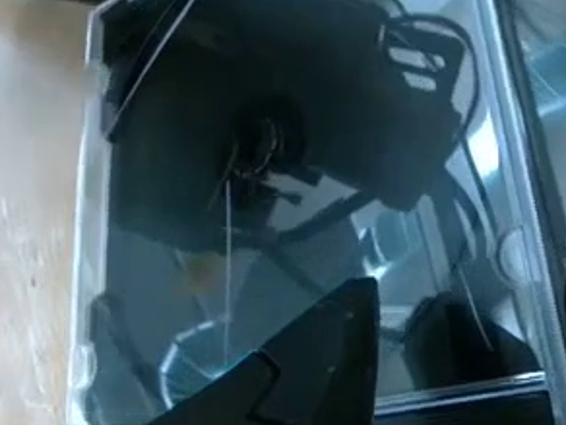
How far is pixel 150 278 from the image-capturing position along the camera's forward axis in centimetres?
19.4

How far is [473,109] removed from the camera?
14.0 cm

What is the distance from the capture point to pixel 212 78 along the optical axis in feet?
0.645

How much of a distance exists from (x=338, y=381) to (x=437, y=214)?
0.076m

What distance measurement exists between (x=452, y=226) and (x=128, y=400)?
0.340ft

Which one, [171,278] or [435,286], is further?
[171,278]

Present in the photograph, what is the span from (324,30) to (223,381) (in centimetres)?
12.4

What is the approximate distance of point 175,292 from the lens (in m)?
0.187

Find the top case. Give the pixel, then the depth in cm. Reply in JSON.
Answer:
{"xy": [289, 154], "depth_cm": 17.2}

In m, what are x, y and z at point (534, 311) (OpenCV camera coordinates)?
(0.051, 0.020, 0.122)

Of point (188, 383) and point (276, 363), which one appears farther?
point (188, 383)

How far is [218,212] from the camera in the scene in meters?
0.183

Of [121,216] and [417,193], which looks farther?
[121,216]

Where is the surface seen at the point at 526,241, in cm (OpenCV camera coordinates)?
(5.2, 0.6, 12.7)

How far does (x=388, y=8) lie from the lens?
161 millimetres

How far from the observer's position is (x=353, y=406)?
0.083 metres

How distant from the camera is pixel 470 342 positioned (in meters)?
0.129
